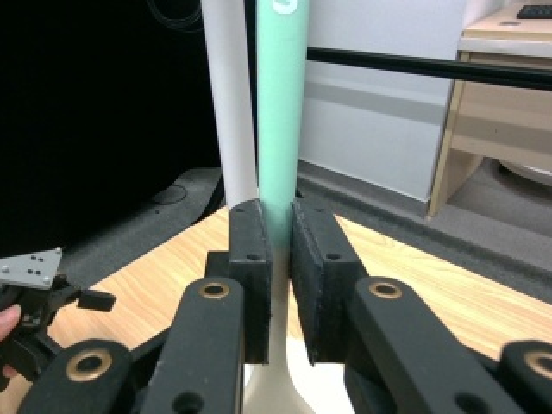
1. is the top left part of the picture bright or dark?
very dark, almost black
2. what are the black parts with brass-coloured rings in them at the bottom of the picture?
they're the arms of the gripper.
3. i need the depth for the teal handle @ (282, 111)
I need it in millimeters. Just the number.
87
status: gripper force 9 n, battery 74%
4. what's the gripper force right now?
the gripper force is 9 n.
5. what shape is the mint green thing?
it's long and straight, like a rounded rod.
